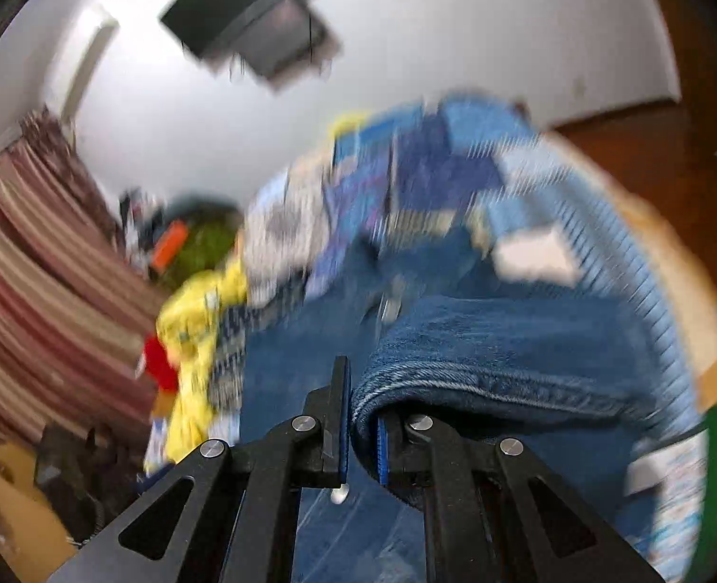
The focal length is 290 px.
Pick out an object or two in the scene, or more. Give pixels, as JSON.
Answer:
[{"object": "sleeve", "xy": [498, 356]}]

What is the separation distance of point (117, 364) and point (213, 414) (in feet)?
4.73

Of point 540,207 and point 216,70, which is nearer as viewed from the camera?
point 540,207

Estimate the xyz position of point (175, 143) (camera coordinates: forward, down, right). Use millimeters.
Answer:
(1384, -923, -1129)

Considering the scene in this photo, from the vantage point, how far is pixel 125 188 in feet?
5.30

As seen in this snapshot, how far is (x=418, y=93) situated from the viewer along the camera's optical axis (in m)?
1.17

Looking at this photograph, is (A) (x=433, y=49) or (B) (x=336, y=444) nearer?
(B) (x=336, y=444)

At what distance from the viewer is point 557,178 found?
0.37 meters

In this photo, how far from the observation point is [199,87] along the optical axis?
3.703ft

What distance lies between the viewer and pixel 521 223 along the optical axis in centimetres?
35.8

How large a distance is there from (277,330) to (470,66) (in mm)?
1423

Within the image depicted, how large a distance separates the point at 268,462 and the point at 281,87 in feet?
5.18

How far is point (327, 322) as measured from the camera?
0.41 m

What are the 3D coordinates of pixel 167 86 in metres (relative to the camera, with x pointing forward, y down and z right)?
(1.089, -1.176, -1.083)

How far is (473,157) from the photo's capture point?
520 millimetres

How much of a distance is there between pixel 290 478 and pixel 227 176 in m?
1.88

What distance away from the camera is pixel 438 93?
1.15 meters

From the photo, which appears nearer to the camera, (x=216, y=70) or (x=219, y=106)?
(x=216, y=70)
